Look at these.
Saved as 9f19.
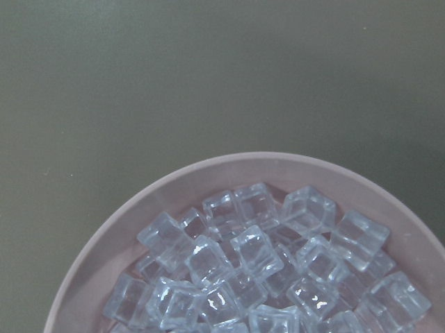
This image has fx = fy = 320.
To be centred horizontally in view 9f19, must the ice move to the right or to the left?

left

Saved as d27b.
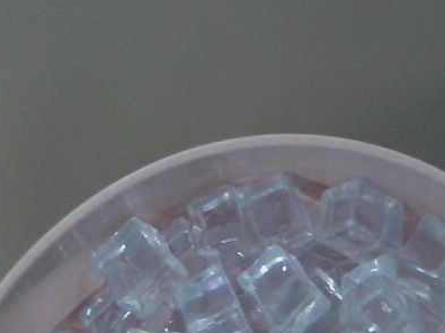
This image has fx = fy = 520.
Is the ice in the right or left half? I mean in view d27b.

left

